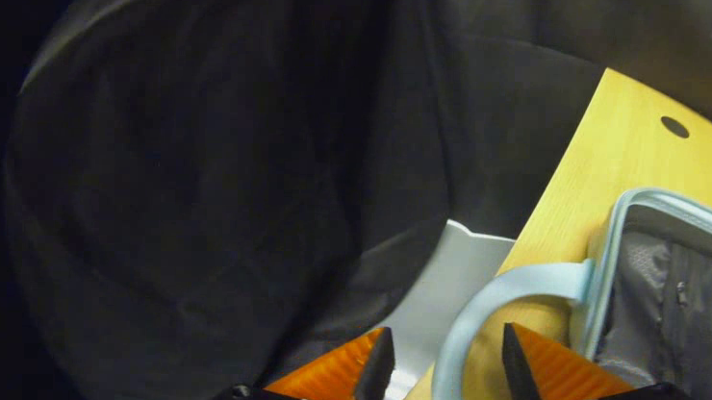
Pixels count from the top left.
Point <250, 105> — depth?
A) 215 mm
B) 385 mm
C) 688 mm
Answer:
B) 385 mm
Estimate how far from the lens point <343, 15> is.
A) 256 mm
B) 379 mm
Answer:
B) 379 mm
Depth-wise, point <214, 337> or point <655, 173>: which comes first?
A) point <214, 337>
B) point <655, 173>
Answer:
B) point <655, 173>
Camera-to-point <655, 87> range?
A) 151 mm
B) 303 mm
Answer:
B) 303 mm
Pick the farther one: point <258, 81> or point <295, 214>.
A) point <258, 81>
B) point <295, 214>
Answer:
B) point <295, 214>
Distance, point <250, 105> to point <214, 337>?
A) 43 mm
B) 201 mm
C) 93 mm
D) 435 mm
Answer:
D) 435 mm
